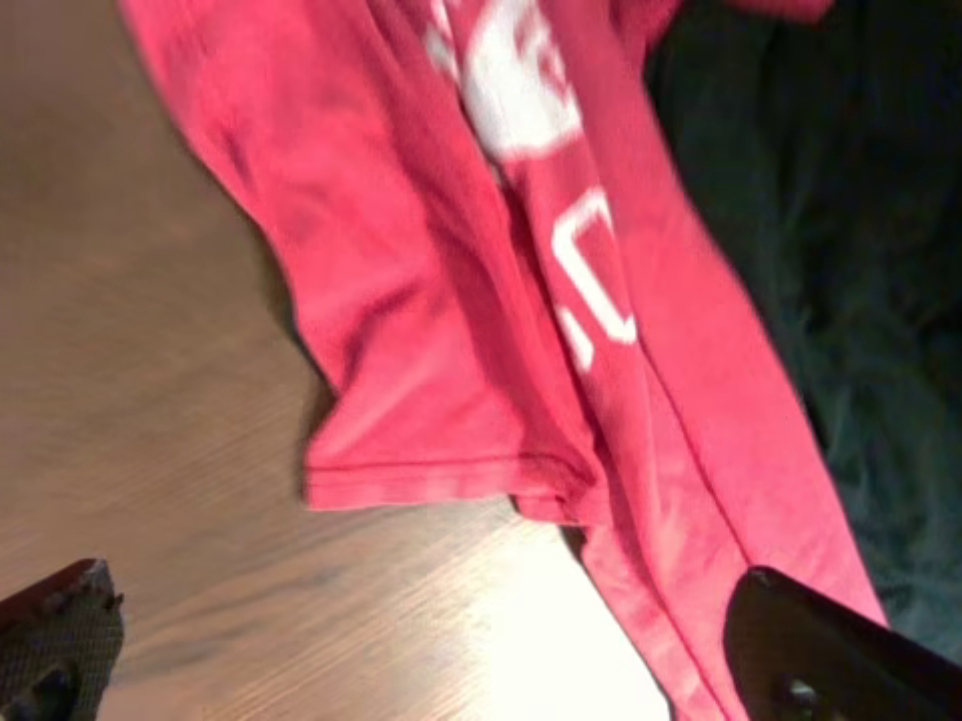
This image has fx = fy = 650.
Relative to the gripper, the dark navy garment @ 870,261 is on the right.
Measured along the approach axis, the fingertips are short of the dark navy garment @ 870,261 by 22.6 centimetres.
